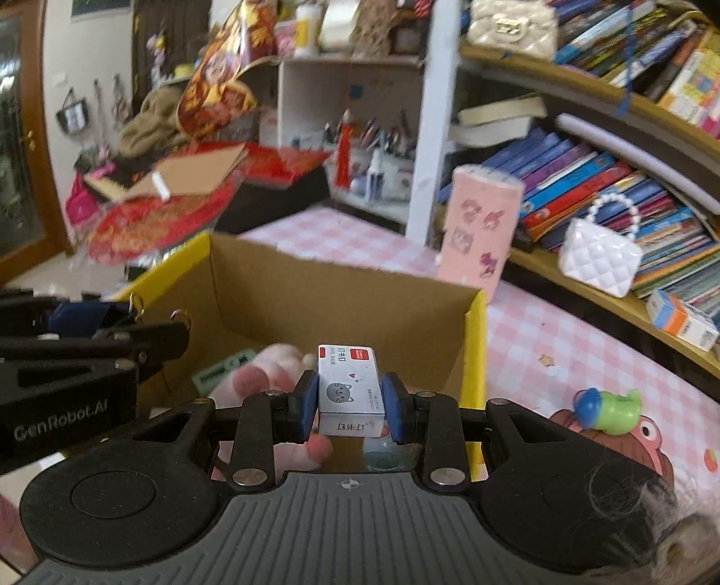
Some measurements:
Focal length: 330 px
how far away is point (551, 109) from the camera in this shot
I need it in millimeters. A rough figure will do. 391
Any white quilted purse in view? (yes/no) yes
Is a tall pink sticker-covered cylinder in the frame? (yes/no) yes
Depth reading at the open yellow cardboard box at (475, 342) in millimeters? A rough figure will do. 190
